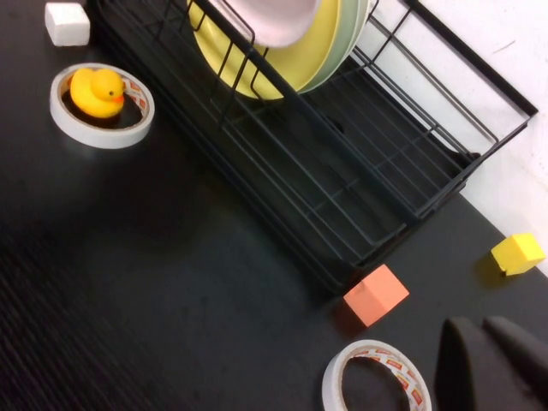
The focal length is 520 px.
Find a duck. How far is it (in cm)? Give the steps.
Position in the image: (96, 89)
Endpoints: (70, 92), (122, 94)
Size in pixels = sqrt((122 - 70)**2 + (94 - 92)**2) = 52 px
Real size ~ 4.6 cm
Depth = focal length * real size / size in pixels = 520 * 4.6 / 52 = 46.0 cm
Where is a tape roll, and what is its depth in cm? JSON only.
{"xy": [94, 136], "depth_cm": 46.4}
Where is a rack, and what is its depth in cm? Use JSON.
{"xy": [343, 199], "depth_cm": 55.6}
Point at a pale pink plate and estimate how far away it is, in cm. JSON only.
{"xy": [278, 21], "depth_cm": 51.0}
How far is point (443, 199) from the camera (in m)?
0.616
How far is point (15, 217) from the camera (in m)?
0.399
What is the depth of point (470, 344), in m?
0.101
